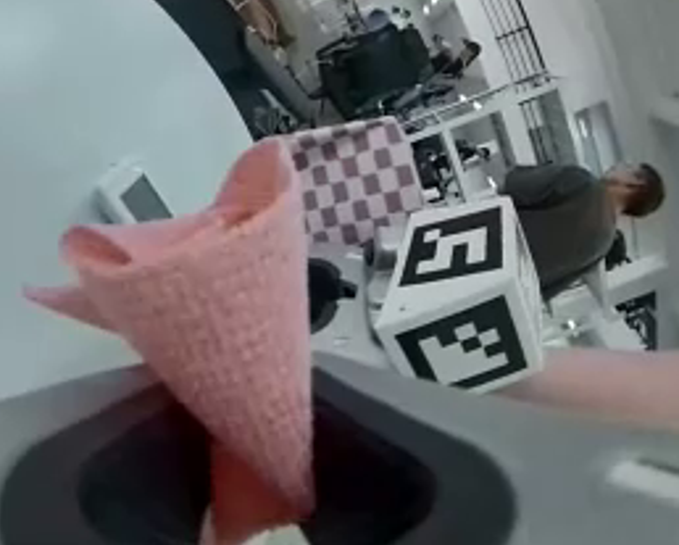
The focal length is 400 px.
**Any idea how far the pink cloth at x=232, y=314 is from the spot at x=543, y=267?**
roughly 144.2 cm

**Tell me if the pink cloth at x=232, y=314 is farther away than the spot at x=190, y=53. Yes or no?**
no

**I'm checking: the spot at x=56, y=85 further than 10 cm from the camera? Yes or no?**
yes

